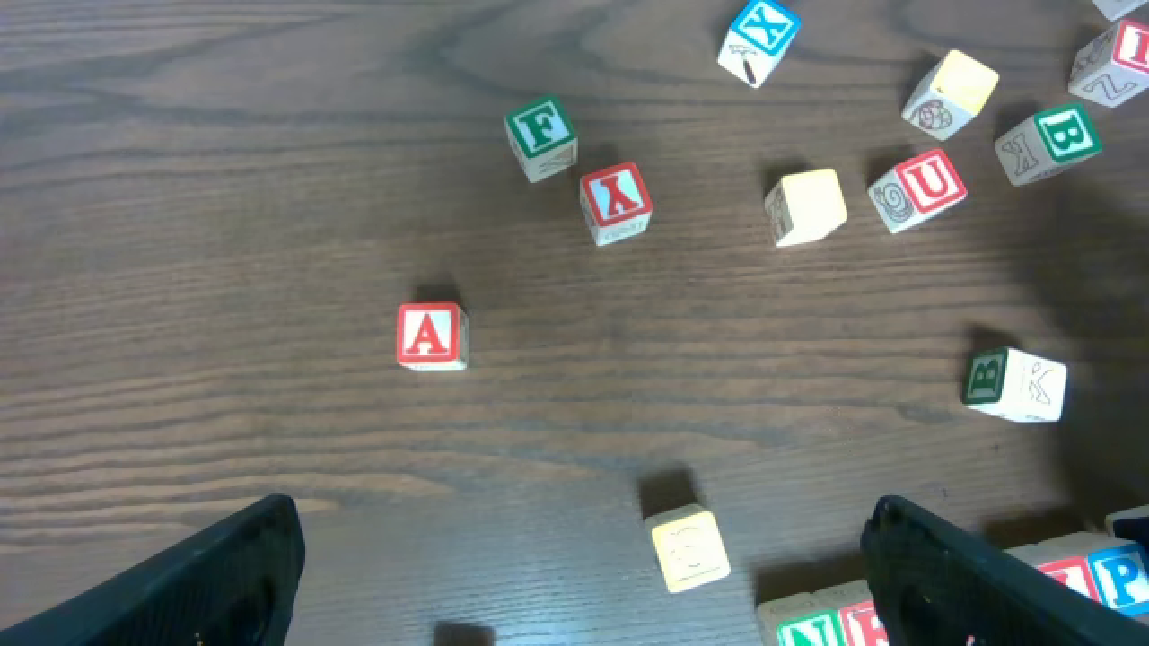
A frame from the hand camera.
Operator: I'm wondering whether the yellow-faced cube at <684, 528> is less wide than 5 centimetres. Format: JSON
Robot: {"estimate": true}
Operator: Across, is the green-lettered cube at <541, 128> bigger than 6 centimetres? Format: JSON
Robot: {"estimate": false}
